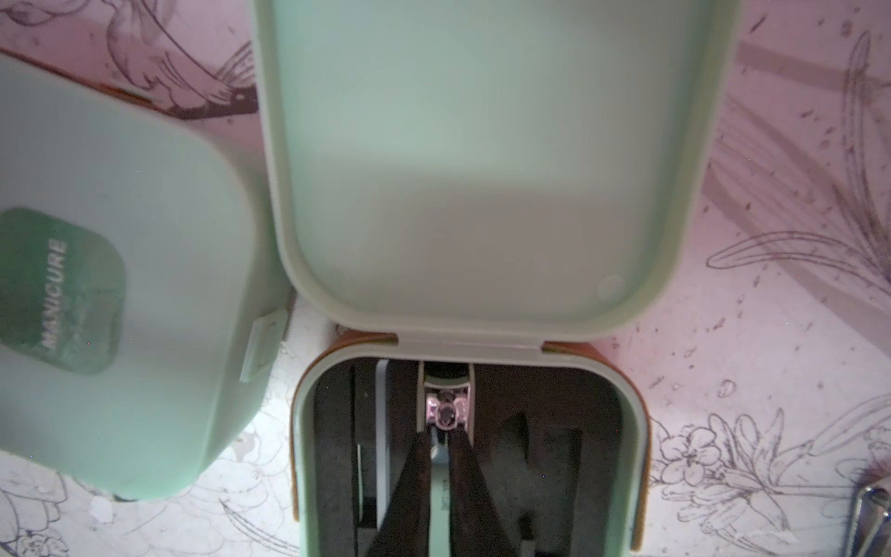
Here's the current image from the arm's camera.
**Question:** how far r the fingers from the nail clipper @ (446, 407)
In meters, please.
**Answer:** I estimate 0.012 m.

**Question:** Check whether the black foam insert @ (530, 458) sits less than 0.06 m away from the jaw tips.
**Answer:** Yes

